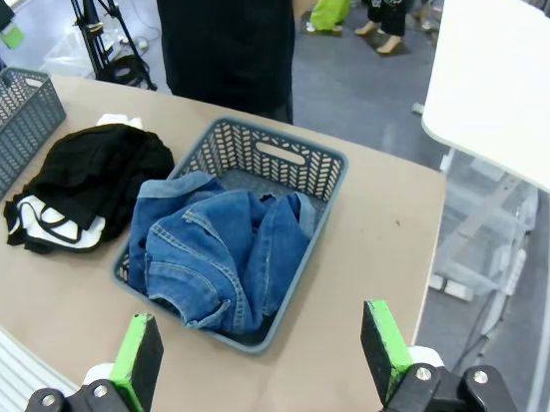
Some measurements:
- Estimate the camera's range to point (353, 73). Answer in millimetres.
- The camera is 2143 mm from point (353, 73).
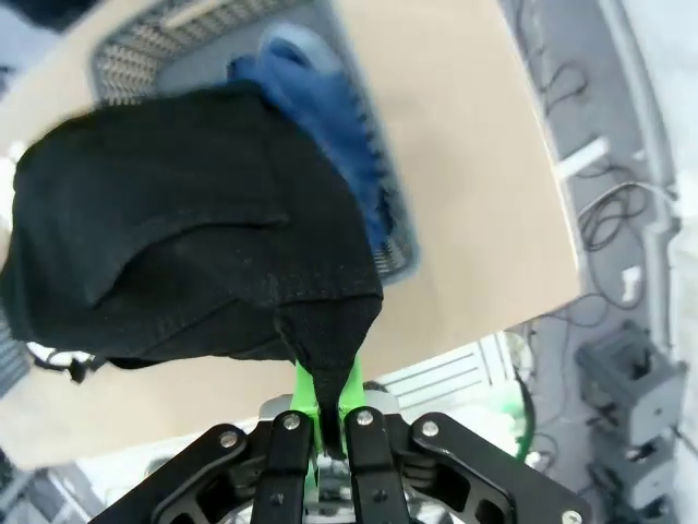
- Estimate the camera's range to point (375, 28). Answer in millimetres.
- The camera is 370 mm from point (375, 28).
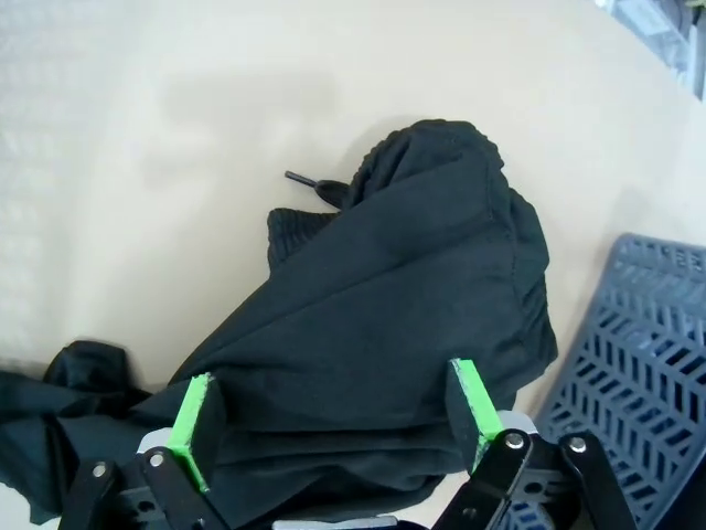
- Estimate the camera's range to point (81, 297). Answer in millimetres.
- The camera is 173 mm from point (81, 297).
